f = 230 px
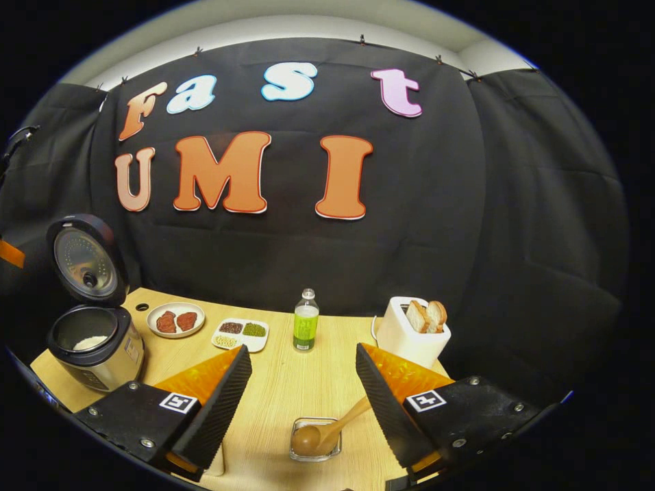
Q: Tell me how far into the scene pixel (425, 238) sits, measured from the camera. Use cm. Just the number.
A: 72.2
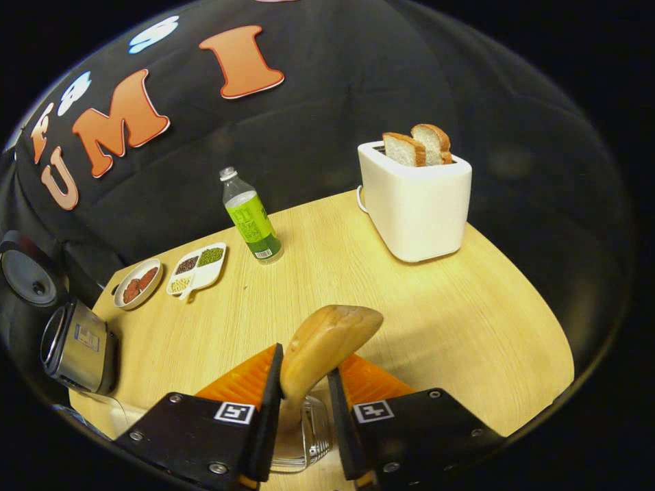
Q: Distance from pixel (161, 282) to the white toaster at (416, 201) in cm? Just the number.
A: 59.9
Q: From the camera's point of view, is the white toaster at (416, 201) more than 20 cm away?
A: Yes
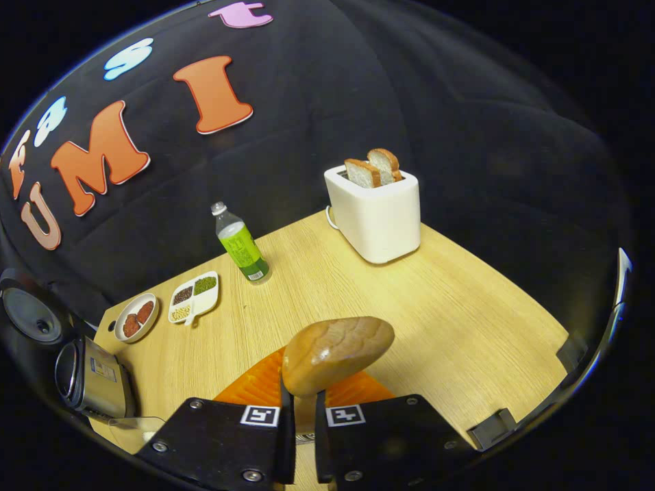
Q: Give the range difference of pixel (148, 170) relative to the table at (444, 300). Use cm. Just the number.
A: 12.7
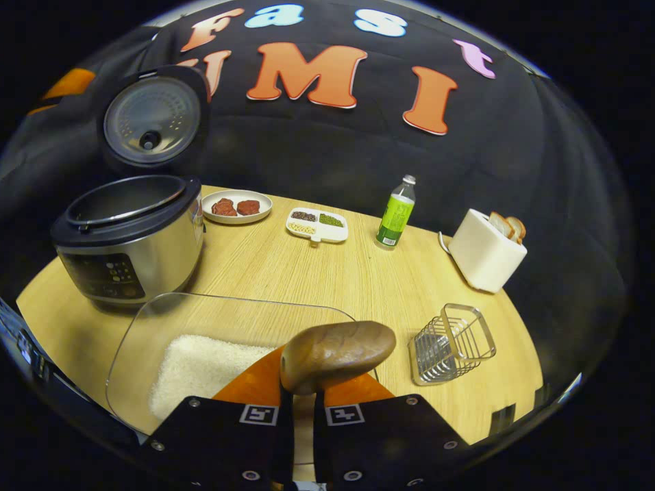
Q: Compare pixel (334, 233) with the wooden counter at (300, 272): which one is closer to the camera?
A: wooden counter at (300, 272)
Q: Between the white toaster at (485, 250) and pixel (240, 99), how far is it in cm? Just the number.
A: 87.3
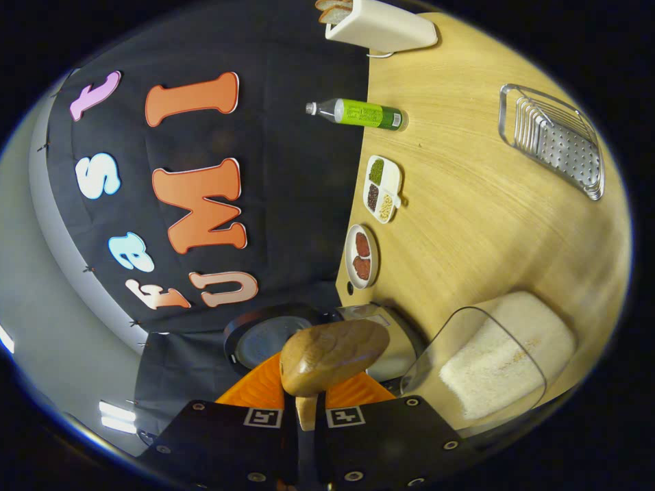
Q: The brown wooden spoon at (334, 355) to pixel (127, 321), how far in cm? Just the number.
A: 128.2
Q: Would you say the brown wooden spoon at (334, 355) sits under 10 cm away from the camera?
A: Yes
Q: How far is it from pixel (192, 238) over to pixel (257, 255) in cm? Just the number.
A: 26.2
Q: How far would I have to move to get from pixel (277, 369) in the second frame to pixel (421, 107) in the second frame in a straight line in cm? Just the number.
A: 71.4
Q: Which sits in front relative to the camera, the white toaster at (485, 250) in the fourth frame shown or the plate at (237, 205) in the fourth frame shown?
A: white toaster
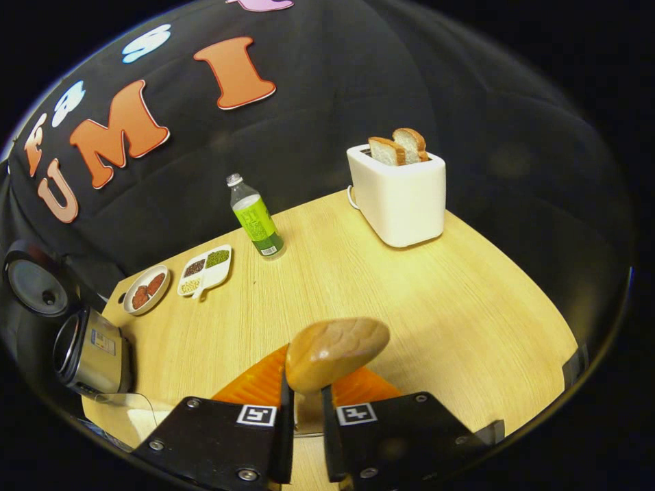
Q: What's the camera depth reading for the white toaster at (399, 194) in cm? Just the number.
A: 29.9
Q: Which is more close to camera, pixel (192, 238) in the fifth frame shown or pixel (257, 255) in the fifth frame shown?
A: pixel (192, 238) in the fifth frame shown
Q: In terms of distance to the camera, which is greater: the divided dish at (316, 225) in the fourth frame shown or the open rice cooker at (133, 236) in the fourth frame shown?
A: divided dish
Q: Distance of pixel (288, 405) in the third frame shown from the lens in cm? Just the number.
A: 7.2
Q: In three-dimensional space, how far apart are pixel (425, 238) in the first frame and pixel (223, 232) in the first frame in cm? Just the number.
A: 70.6
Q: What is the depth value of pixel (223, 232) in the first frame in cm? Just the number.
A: 68.5
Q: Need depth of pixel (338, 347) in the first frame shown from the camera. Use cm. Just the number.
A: 56.1
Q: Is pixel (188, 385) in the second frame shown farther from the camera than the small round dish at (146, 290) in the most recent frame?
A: No
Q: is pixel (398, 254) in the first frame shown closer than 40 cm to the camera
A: No
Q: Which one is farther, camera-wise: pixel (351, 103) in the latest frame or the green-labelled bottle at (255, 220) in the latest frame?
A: pixel (351, 103) in the latest frame
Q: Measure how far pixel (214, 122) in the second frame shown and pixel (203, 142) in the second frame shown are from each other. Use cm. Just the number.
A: 6.9
